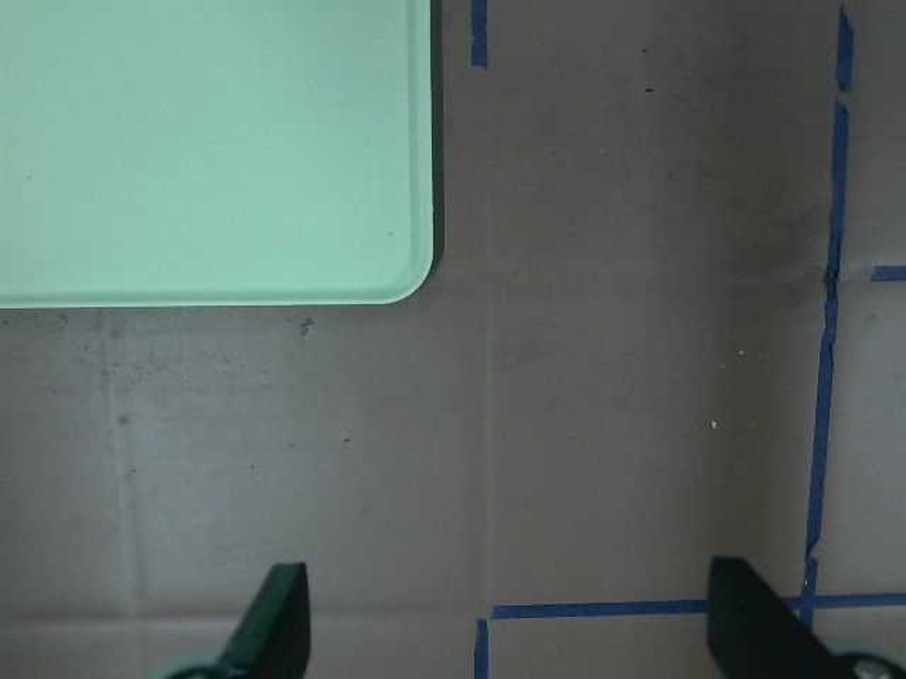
Q1. Please give the horizontal and the vertical move that line up the jaws with the rectangular mint-green tray at pixel <205, 152>. Report lengths in cm. Answer in JSON. Positive means right and up.
A1. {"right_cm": -17.1, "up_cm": 14.7}

Q2. Approach-axis distance from fingertips to the rectangular mint-green tray at pixel <205, 152>, please. Report lengths in cm. Answer in JSON.
A2. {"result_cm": 27.4}

